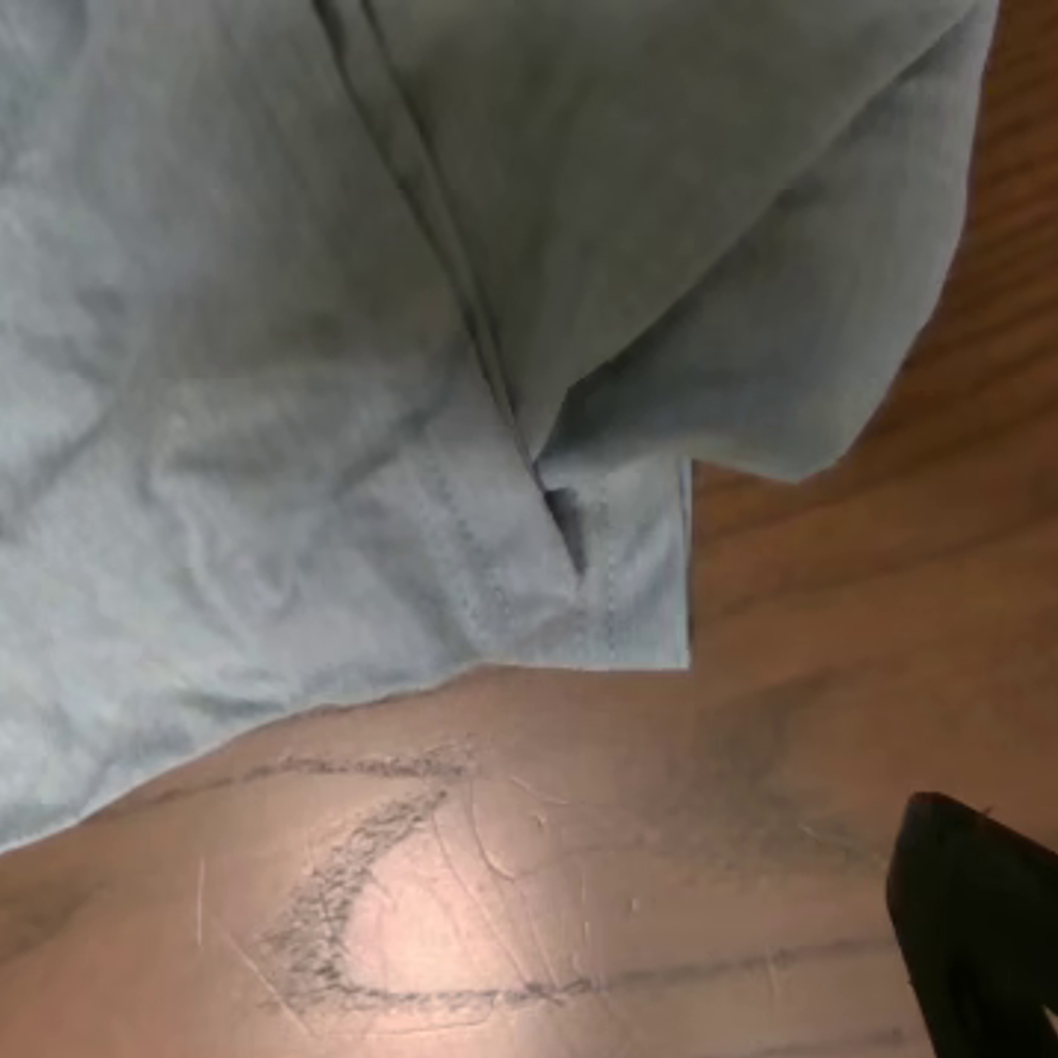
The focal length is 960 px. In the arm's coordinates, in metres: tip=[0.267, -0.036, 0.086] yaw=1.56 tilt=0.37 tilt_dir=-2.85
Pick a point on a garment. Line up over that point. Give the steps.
Garment: pixel (119, 364)
Where the gripper would land: (469, 668)
Error right in the image ≈ -0.072 m
Error up in the image ≈ 0.060 m
Image right, in the arm's axes = (cos(yaw), sin(yaw)) = (cos(1.56), sin(1.56)) = (0.011, 1.000)
Image up, in the arm's axes = (-sin(yaw), cos(yaw)) = (-1.000, 0.011)
Move = error right × image right + error up × image up = -0.072 × (0.011, 1.000) + 0.060 × (-1.000, 0.011) = (-0.061, -0.071) m
New position = tip + move = (0.267, -0.036) + (-0.061, -0.071) = (0.206, -0.107) m
Distance to move = √((-0.061)² + (-0.071)²) = 0.094 m
Lined up before moving (within 0.02 m)? 0.094 ≥ 0.02, so no
